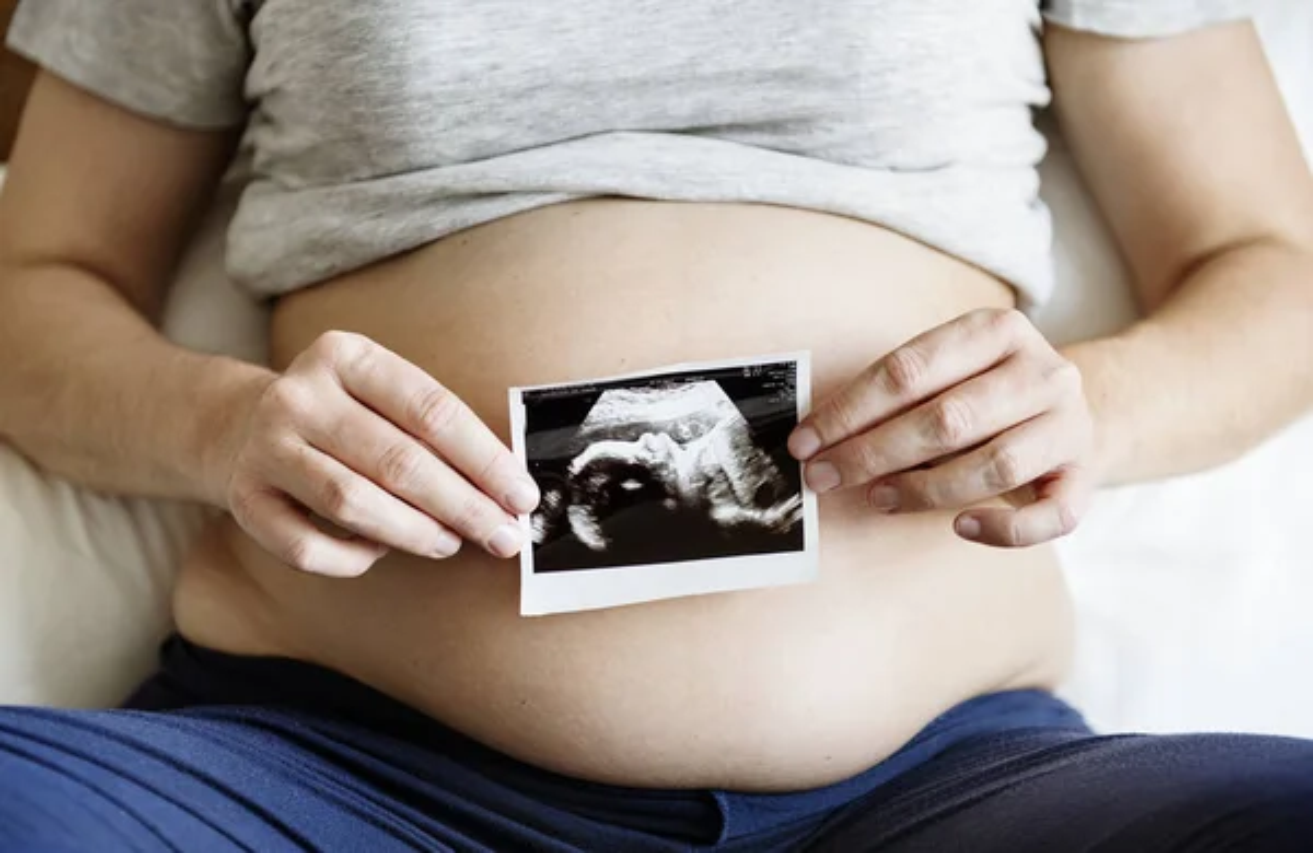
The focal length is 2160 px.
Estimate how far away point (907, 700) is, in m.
0.842
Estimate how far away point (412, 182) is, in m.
0.874
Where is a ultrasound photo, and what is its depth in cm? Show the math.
Pixel: (668, 475)
Edges: (539, 486), (797, 464)
Size in the image = sqrt((797 - 539)^2 + (486 - 464)^2) = 259 px
Actual size: about 9.7 cm
Depth = focal length * actual size / size in the image = 2160 * 9.7 / 259 = 80.9 cm
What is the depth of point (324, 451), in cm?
79.2
